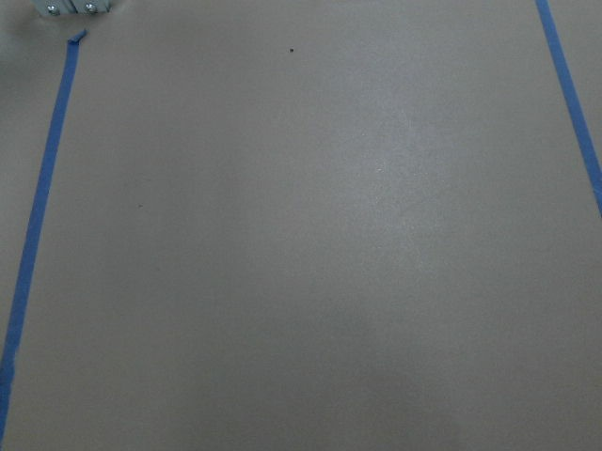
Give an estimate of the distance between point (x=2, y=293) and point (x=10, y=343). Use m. 0.035 m
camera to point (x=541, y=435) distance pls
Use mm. 247 mm
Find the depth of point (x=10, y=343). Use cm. 27.5 cm
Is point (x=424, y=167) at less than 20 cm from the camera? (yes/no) No
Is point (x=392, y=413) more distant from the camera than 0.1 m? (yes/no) Yes
